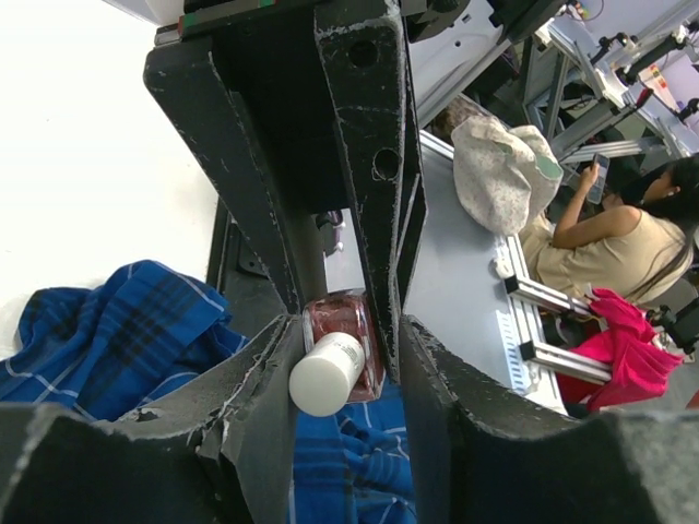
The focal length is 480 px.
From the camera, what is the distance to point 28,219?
1.364 feet

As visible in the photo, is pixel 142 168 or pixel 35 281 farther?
pixel 142 168

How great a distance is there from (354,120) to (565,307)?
84.4cm

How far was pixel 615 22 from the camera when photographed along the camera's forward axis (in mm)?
2237

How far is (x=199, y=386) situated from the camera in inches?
3.44

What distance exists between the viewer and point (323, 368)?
119 millimetres

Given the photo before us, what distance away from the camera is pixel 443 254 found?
2.504ft

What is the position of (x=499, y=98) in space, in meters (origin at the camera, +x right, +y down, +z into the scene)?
(0.859, -0.935, 2.705)

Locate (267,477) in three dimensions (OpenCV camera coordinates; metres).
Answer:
(-0.016, 0.042, 0.092)

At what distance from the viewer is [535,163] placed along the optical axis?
2.553ft

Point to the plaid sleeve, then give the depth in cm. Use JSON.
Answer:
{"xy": [115, 328], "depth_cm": 36.6}

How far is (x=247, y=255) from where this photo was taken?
531mm

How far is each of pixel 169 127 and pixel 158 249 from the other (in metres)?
0.167

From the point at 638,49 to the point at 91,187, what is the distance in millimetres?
2214

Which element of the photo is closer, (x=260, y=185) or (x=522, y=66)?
(x=260, y=185)

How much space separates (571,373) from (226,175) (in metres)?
0.805

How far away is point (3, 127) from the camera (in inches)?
17.39
